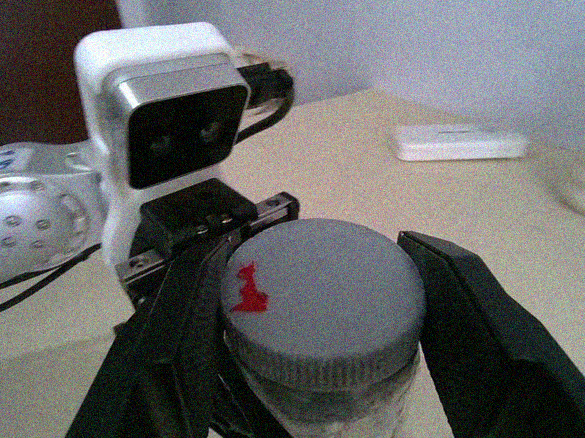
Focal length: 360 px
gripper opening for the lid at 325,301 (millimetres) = 44
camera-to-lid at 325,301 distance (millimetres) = 80
